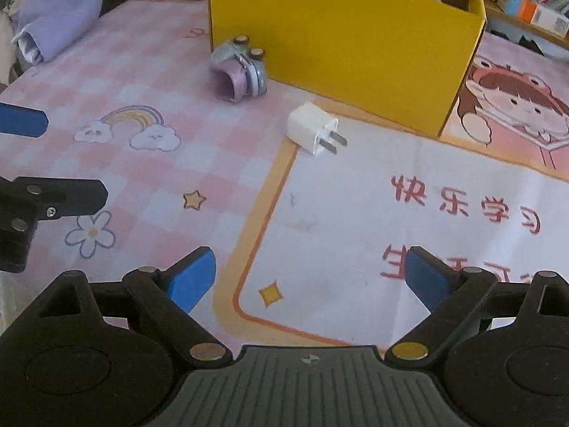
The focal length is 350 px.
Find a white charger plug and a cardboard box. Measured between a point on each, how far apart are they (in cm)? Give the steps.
White charger plug: pixel (310, 127), depth ≈ 25.0 cm
Cardboard box: pixel (387, 50), depth ≈ 25.6 cm
Difference in the image plane ≈ 8.8 cm
Depth difference = 25.6 - 25.0 = 0.6 cm
Distance = √(difference in the image plane² + depth difference²) = √(8.8² + 0.6²) = 8.8 cm
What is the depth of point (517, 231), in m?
0.231
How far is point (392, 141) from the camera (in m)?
0.284
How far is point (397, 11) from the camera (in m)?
0.230
